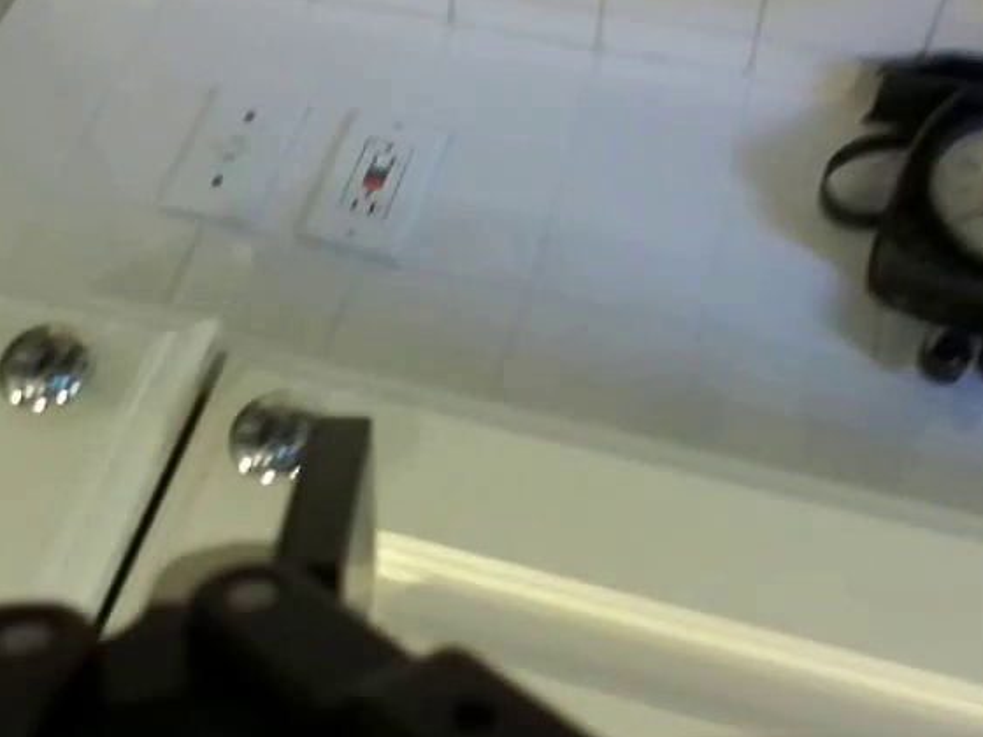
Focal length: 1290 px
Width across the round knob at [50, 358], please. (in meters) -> Roughly 0.028 m.
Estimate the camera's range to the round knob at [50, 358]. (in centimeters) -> Roughly 41.1 cm.
